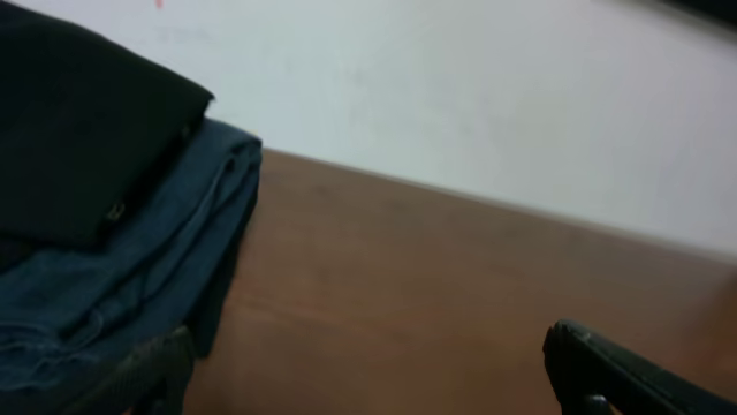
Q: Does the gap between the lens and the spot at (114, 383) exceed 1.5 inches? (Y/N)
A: Y
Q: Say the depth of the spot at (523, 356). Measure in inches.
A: Roughly 14.7 inches from the viewpoint.
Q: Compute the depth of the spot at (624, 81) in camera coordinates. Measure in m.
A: 0.617 meters, roughly.
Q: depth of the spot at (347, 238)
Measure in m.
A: The spot at (347, 238) sits about 0.455 meters away.
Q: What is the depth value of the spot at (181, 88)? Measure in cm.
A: Approximately 29.0 centimeters.
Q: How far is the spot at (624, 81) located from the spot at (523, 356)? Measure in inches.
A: roughly 20.2 inches
